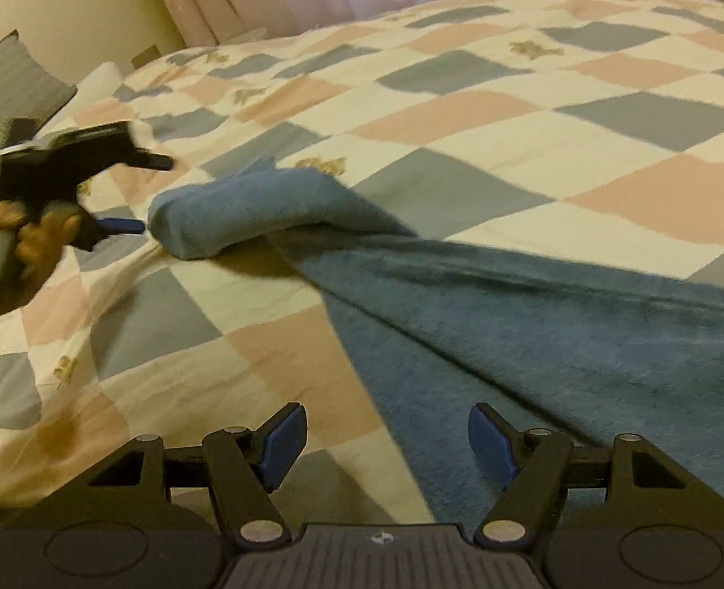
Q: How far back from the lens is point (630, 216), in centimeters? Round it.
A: I'd estimate 23 centimeters.
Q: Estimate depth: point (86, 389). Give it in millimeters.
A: I'd estimate 319 millimeters.
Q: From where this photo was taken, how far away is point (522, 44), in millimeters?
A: Looks like 466 millimeters.
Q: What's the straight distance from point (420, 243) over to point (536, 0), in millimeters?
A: About 705 millimeters apart.
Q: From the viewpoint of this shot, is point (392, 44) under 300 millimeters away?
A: no
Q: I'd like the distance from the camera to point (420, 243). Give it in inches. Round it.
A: Depth: 10 inches.
